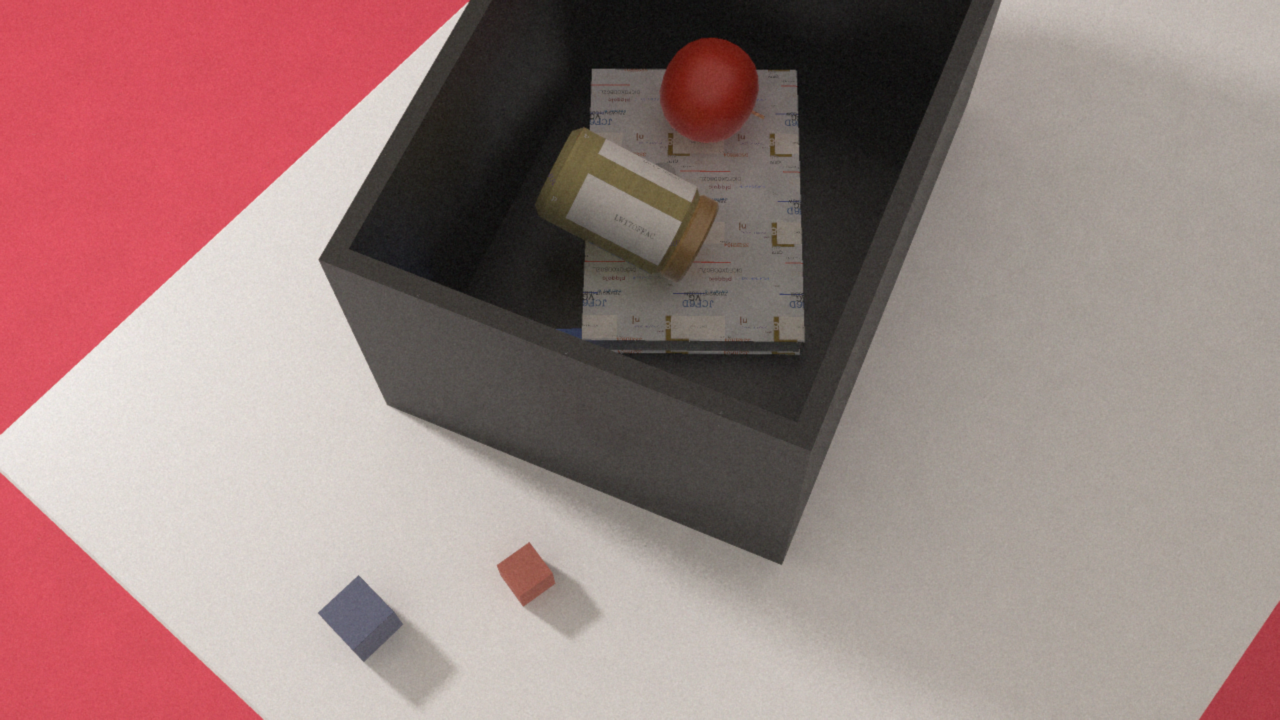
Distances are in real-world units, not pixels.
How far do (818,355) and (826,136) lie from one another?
0.18 meters

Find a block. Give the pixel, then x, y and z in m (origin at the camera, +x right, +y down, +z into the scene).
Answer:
[526,574], at (-0.074, 0.141, 0.947)

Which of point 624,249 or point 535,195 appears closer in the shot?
point 624,249

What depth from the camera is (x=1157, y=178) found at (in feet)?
3.58

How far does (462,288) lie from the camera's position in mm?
1049

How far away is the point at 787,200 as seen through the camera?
3.470ft

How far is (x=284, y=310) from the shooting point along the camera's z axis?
1058mm

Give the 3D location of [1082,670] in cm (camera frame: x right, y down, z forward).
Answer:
(28.8, 20.2, 94.1)

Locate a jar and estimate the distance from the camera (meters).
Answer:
(626, 205), 0.971 meters

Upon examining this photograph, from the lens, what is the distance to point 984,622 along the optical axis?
0.95m

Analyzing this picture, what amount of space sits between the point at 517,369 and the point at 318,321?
0.26 metres

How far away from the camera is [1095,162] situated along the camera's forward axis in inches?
43.16

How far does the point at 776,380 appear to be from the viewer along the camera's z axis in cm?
102.5

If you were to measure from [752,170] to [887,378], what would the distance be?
0.18 m

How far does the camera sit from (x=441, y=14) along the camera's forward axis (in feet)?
6.57

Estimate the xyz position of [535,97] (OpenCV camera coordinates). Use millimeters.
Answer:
(-76, -190, 1048)

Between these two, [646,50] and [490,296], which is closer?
[490,296]

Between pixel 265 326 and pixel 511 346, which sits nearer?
pixel 511 346

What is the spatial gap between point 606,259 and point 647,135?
0.11 m
